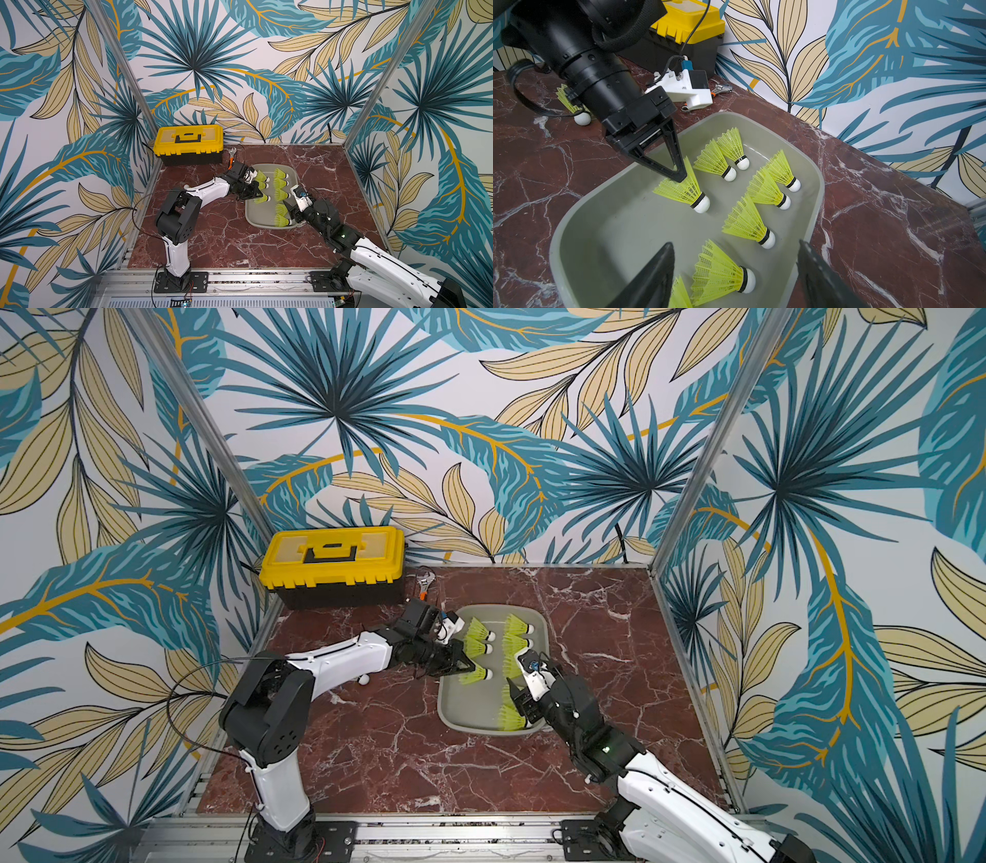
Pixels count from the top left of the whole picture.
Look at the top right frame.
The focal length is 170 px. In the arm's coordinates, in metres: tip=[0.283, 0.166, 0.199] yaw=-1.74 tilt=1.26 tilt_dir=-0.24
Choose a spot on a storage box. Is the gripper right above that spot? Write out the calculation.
Storage box: at (620, 234)
Where the gripper would land: (709, 295)
Gap right in the picture: about -0.131 m
Gap up in the picture: about 0.066 m
Picture right, in the arm's axes = (cos(yaw), sin(yaw)) = (cos(-1.74), sin(-1.74)) = (-0.168, -0.986)
Picture up, in the arm's axes = (-sin(yaw), cos(yaw)) = (0.986, -0.168)
Move = gap right * picture right + gap up * picture up = -0.131 * (-0.168, -0.986) + 0.066 * (0.986, -0.168) = (0.087, 0.118) m
Target = tip + move = (0.283, 0.166) + (0.087, 0.118) = (0.370, 0.284) m
Length of the move = sqrt(0.087^2 + 0.118^2) = 0.147 m
Lined up (within 0.02 m)? 0.147 >= 0.02, so no
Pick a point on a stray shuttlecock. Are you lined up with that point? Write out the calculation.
Stray shuttlecock: at (582, 117)
Where the gripper would land: (709, 295)
Gap right in the picture: about -0.287 m
Gap up in the picture: about 0.261 m
Picture right, in the arm's axes = (cos(yaw), sin(yaw)) = (cos(-1.74), sin(-1.74)) = (-0.168, -0.986)
Picture up, in the arm's axes = (-sin(yaw), cos(yaw)) = (0.986, -0.168)
Move = gap right * picture right + gap up * picture up = -0.287 * (-0.168, -0.986) + 0.261 * (0.986, -0.168) = (0.306, 0.239) m
Target = tip + move = (0.283, 0.166) + (0.306, 0.239) = (0.589, 0.405) m
Length of the move = sqrt(0.306^2 + 0.239^2) = 0.388 m
Lined up (within 0.02 m)? 0.388 >= 0.02, so no
